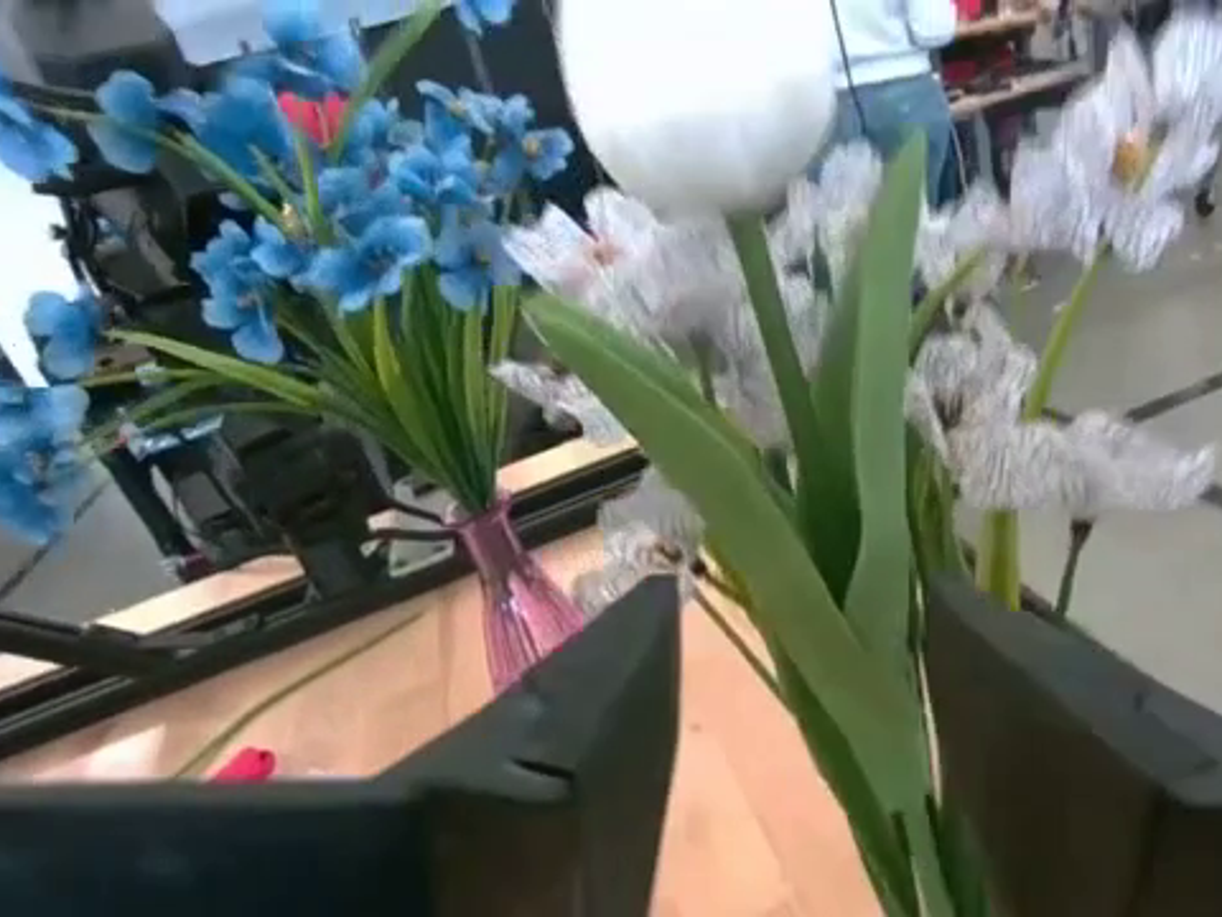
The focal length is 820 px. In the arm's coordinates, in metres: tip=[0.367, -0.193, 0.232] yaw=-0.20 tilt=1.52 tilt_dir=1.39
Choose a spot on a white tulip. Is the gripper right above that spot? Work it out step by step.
White tulip: at (693, 75)
Going straight down, the gripper lands at: (811, 609)
Offset right in the image: about 0.001 m
Offset up in the image: about 0.010 m
Image right, in the arm's axes = (cos(yaw), sin(yaw)) = (cos(-0.20), sin(-0.20)) = (0.980, -0.199)
Image up, in the arm's axes = (-sin(yaw), cos(yaw)) = (0.199, 0.980)
Move = offset right * image right + offset up * image up = 0.001 * (0.980, -0.199) + 0.010 * (0.199, 0.980) = (0.003, 0.010) m
Goal = tip + move = (0.367, -0.193) + (0.003, 0.010) = (0.370, -0.183) m
Length of the move = sqrt(0.003^2 + 0.010^2) = 0.010 m
Lined up (within 0.02 m)? 0.010 < 0.02, so yes
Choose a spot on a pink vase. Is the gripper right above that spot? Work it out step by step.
Pink vase: at (530, 612)
Going straight down, the gripper lands at: (811, 609)
Offset right in the image: about -0.149 m
Offset up in the image: about 0.248 m
Image right, in the arm's axes = (cos(yaw), sin(yaw)) = (cos(-0.20), sin(-0.20)) = (0.980, -0.199)
Image up, in the arm's axes = (-sin(yaw), cos(yaw)) = (0.199, 0.980)
Move = offset right * image right + offset up * image up = -0.149 * (0.980, -0.199) + 0.248 * (0.199, 0.980) = (-0.097, 0.273) m
Goal = tip + move = (0.367, -0.193) + (-0.097, 0.273) = (0.270, 0.080) m
Length of the move = sqrt((-0.097)^2 + 0.273^2) = 0.290 m
Lined up (within 0.02 m)? 0.290 >= 0.02, so no
